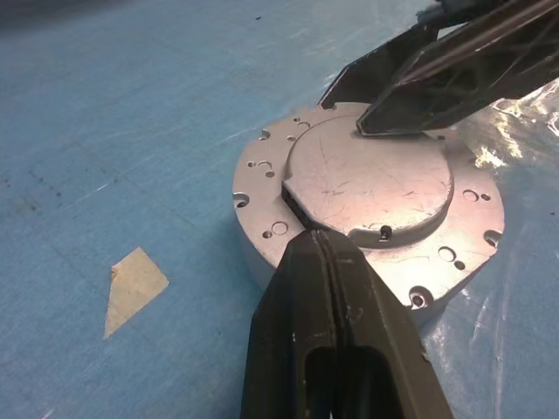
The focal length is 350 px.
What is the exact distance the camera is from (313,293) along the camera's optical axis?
67 mm

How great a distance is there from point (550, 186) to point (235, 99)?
191 mm

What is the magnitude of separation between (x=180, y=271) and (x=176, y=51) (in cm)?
20.3

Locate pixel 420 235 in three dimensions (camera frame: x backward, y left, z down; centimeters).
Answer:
(-10.4, -4.3, 0.7)

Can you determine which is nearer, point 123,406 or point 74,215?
point 123,406

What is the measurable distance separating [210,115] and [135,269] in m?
0.11

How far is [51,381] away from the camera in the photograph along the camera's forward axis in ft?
0.37

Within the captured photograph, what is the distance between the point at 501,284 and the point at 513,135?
0.11 meters

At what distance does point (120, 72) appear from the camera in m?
0.25

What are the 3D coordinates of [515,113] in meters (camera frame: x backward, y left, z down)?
(-0.223, -0.156, -0.066)

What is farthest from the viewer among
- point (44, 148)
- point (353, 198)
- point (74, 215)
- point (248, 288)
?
point (44, 148)

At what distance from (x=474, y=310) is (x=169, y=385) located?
0.12 m

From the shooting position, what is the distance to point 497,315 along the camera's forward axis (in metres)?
0.13

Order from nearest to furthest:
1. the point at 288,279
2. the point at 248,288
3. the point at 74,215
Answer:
the point at 288,279, the point at 248,288, the point at 74,215

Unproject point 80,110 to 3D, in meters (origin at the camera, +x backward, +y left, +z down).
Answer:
(-0.217, 0.128, -0.066)

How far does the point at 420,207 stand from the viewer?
0.11 m

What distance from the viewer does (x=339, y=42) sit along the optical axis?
0.936 feet

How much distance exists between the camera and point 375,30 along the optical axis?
0.997 feet

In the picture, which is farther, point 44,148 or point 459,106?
point 44,148

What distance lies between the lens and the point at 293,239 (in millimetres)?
90

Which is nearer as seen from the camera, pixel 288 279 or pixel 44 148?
pixel 288 279

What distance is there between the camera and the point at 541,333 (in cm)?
12.9

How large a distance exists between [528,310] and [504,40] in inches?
4.03
